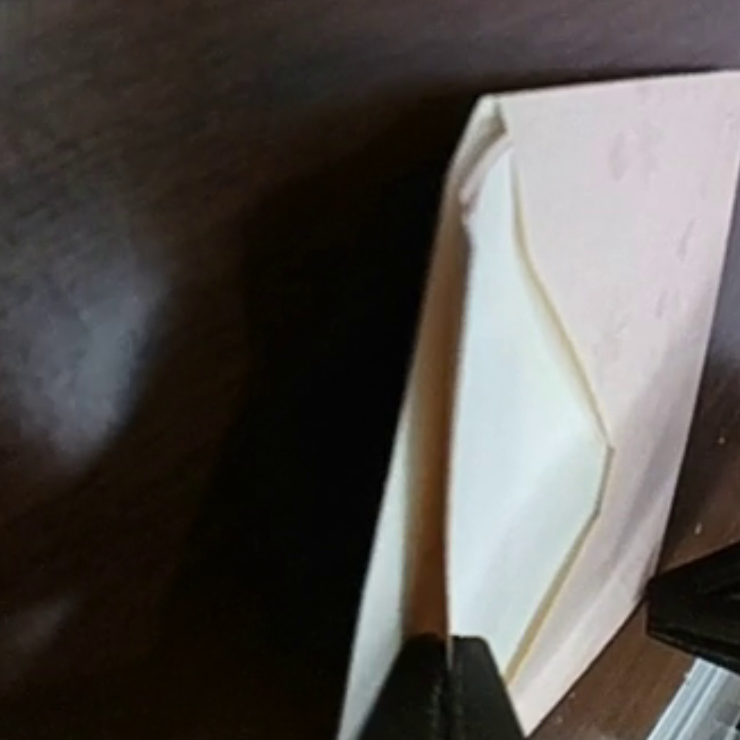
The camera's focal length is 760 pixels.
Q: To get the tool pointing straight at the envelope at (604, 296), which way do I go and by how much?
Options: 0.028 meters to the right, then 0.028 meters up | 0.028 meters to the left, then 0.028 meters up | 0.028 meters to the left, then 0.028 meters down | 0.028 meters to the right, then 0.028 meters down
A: 0.028 meters to the right, then 0.028 meters up
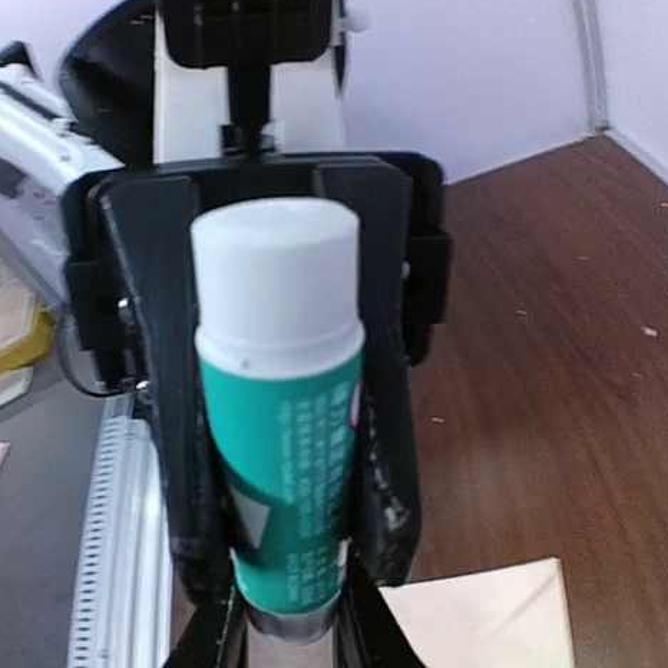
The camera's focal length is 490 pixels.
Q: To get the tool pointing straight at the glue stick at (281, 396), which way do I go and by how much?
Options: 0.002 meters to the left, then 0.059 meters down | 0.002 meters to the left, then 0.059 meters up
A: 0.002 meters to the left, then 0.059 meters up
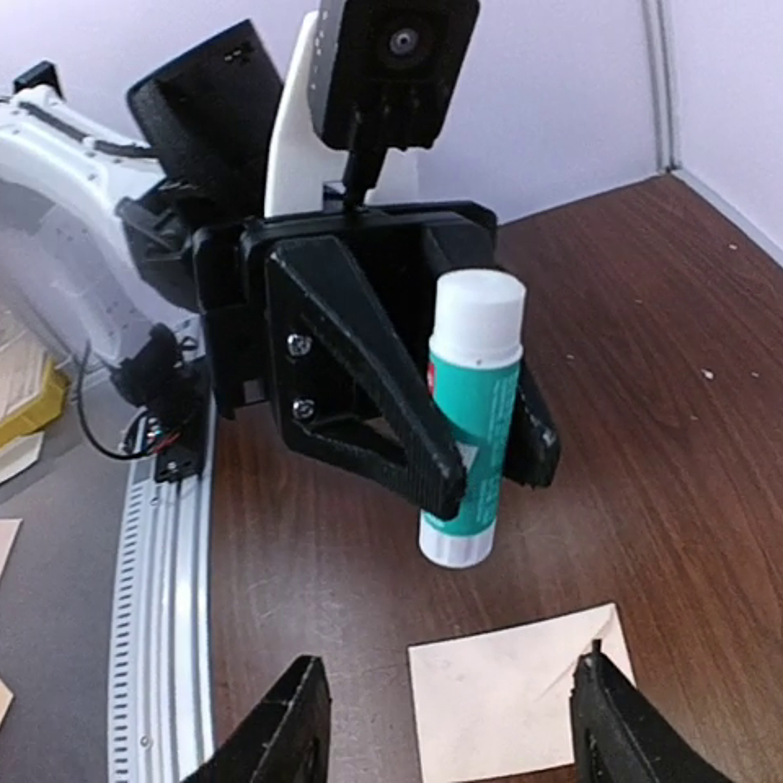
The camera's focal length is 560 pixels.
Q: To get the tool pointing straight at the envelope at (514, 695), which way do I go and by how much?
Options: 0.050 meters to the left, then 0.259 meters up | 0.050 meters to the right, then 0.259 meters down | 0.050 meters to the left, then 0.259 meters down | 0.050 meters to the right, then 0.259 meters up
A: 0.050 meters to the right, then 0.259 meters down
